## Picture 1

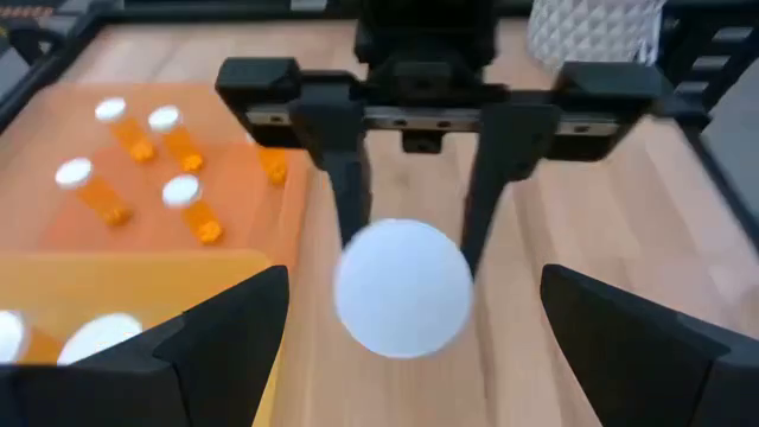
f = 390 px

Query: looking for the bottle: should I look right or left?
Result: left
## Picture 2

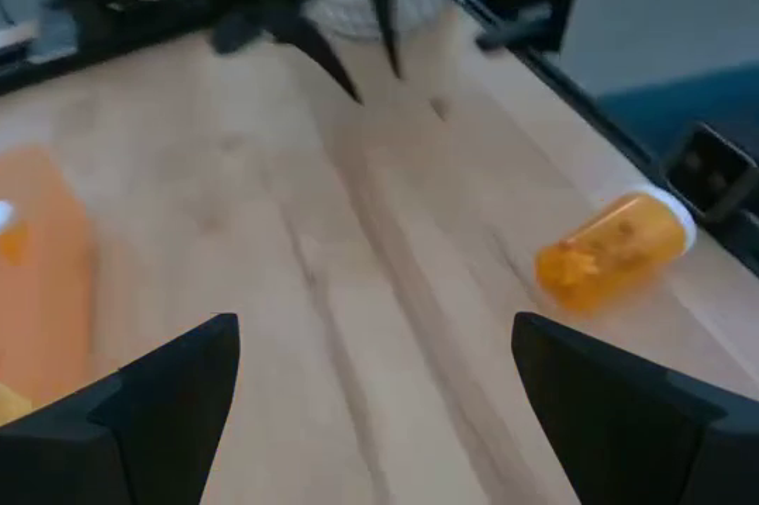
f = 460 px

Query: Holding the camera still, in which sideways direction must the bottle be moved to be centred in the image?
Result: left
